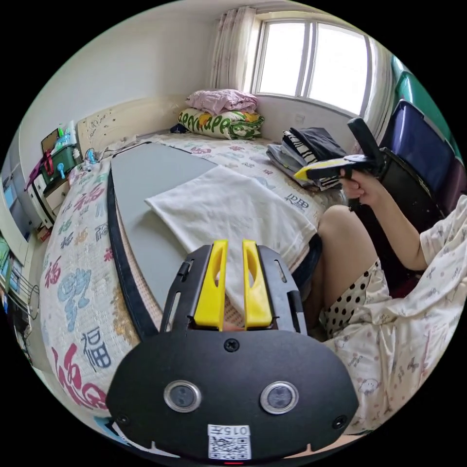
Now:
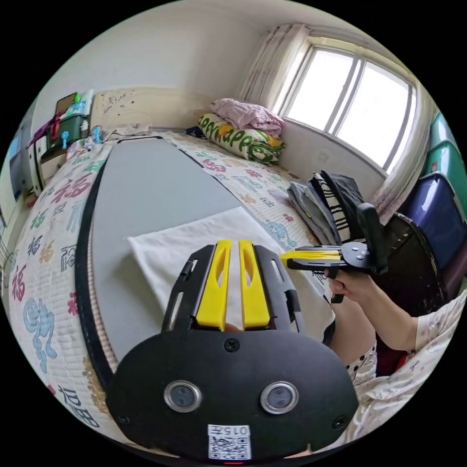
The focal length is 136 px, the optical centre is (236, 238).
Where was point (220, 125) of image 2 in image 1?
[199, 116]
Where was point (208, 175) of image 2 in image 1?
[197, 157]
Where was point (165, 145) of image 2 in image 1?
[155, 146]
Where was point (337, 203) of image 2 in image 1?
[307, 149]
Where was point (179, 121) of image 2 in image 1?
[161, 124]
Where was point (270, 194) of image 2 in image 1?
[251, 159]
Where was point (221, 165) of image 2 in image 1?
[206, 148]
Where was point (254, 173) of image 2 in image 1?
[237, 148]
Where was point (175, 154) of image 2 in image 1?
[166, 151]
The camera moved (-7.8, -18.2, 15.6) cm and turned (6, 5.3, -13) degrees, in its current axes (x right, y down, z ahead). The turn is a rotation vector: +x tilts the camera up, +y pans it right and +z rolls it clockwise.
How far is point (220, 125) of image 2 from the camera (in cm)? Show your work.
In image 1: (199, 116)
Lens distortion: too large to triangulate
Estimated depth ≈ 149.2 cm
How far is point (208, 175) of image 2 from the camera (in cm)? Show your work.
In image 1: (197, 157)
Lens distortion: too large to triangulate
Estimated depth ≈ 74.7 cm
